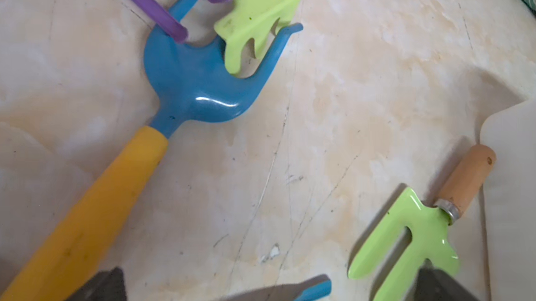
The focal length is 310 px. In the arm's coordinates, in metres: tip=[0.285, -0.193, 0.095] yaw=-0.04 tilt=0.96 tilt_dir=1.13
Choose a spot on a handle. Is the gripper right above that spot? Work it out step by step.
Handle: pixel (63, 264)
Going straight down, the gripper lands at: (189, 269)
Error right in the image ≈ -0.057 m
Error up in the image ≈ 0.004 m
Image right, in the arm's axes = (cos(yaw), sin(yaw)) = (cos(-0.04), sin(-0.04)) = (0.999, -0.040)
Image up, in the arm's axes = (-sin(yaw), cos(yaw)) = (0.040, 0.999)
Move = error right · image right + error up · image up = -0.057 · (0.999, -0.040) + 0.004 · (0.040, 0.999) = (-0.057, 0.006) m
New position = tip + move = (0.285, -0.193) + (-0.057, 0.006) = (0.228, -0.187) m
Length of the move = √((-0.057)² + 0.006²) = 0.057 m
Lined up (within 0.02 m)? 0.057 ≥ 0.02, so no
